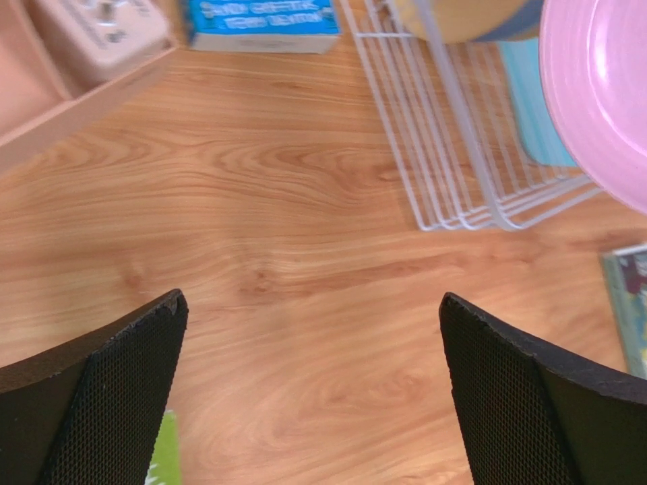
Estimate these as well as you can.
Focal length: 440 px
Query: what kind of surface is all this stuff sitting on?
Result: it's all on a brown surface with a wood grain pattern.
Query: Is it the wooden table seen at column 281, row 232 or the spot at column 89, row 269 that's farther from the camera?
Result: the wooden table seen at column 281, row 232
Query: Please report the distance between the lens and the spot at column 63, row 366. [millimeters] A rough figure will do. Spell it out.
Result: eighty-one millimetres
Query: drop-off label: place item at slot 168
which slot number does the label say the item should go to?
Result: slot 168
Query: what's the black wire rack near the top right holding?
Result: the wire rack is actually white, not black, and it has a few things in it, including something light blue.
Query: I'd like the distance from the camera to the spot at column 374, row 153. [millimeters] A rough figure will do. Spell it out.
Result: four hundred twenty-five millimetres
Query: What's the camera's distance to the spot at column 622, row 146 (millimeters)? A rough figure will do. Spell it out.
Result: two hundred sixty-eight millimetres
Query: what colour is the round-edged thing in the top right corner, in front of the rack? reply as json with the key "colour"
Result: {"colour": "pink"}
